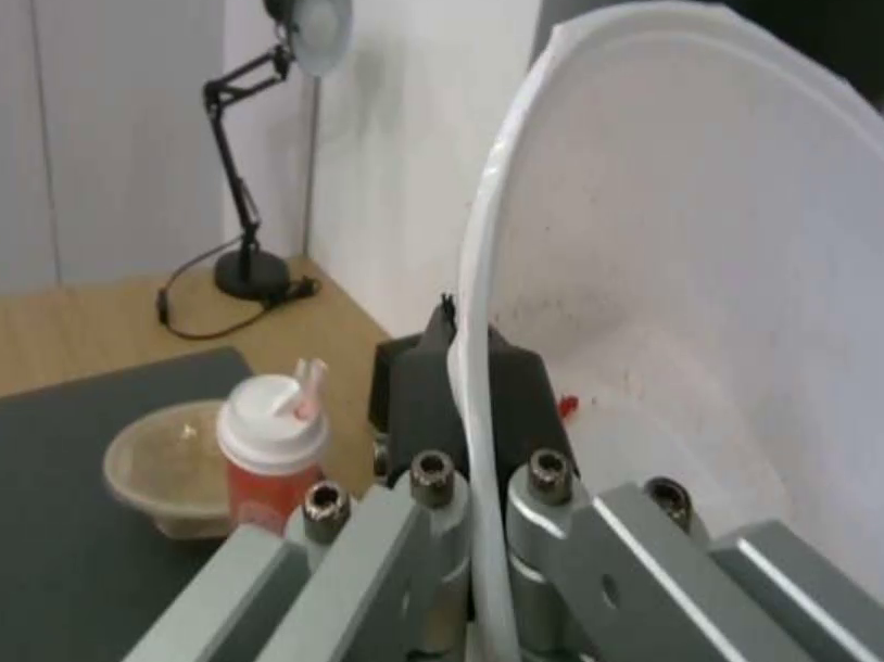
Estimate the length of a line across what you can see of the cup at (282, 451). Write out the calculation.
Real span ≈ 8.0 cm
Opposite edges: (225, 462), (327, 444)
Apparent span = √((327 - 225)² + (462 - 444)²) = 104 px
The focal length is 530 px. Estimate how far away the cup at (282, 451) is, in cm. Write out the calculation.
Depth = focal length · real span / apparent span = 530 · 8.0 / 104 = 40.8 cm
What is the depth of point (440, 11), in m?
0.81
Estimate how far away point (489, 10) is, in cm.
73.2
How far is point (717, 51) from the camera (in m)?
0.16
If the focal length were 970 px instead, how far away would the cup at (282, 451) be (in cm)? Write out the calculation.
Depth = focal length · real span / apparent span = 970 · 8.0 / 104 = 74.6 cm
